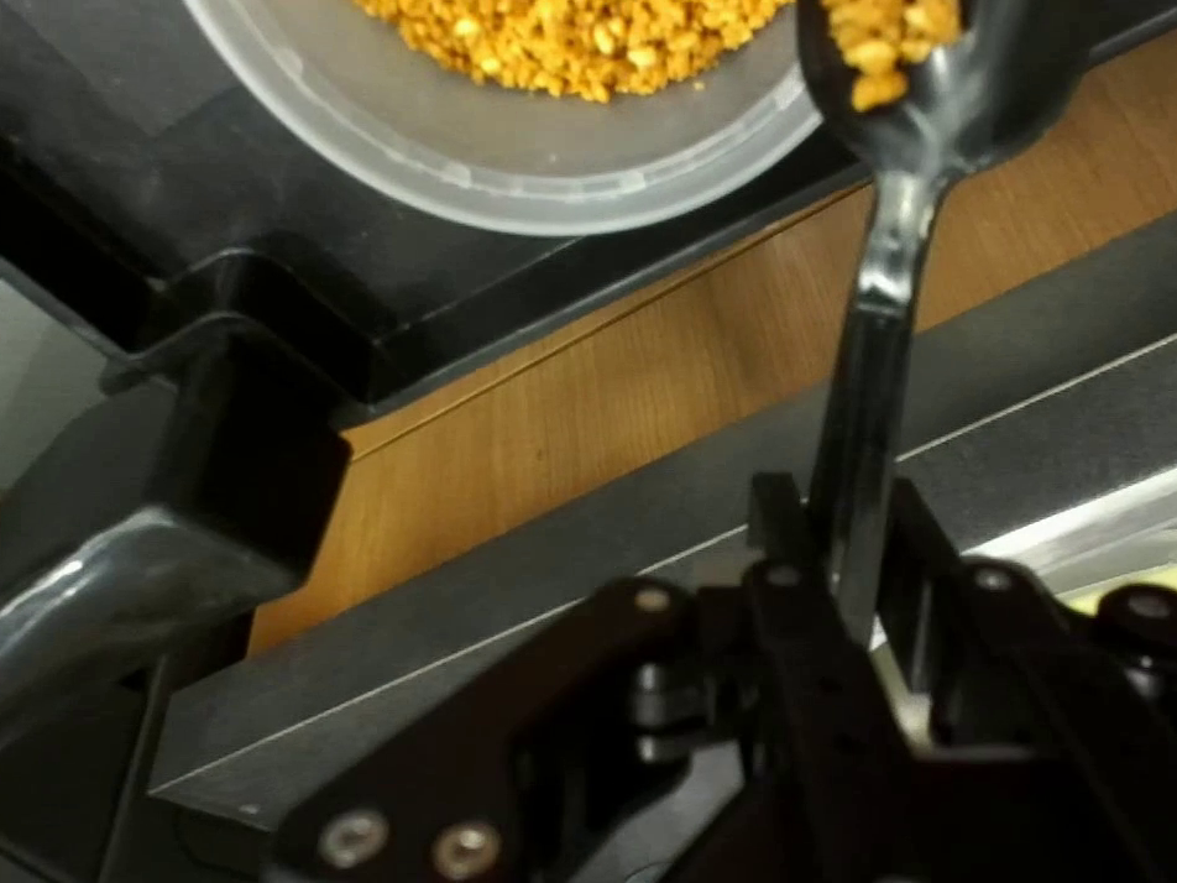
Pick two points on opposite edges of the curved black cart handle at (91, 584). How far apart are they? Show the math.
Physical span ≈ 4.8 cm
Endpoints: (28, 469), (138, 667)
Span in pixels = √((138 - 28)² + (667 - 469)²) = 227 px
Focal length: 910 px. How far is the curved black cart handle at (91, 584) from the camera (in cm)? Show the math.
Depth = focal length · physical span / span in pixels = 910 · 4.8 / 227 = 19.2 cm
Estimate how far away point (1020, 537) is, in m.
0.282
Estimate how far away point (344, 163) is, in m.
0.160
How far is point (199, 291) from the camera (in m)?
0.214
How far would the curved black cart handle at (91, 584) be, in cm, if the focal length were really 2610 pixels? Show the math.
Depth = focal length · physical span / span in pixels = 2610 · 4.8 / 227 = 55.2 cm
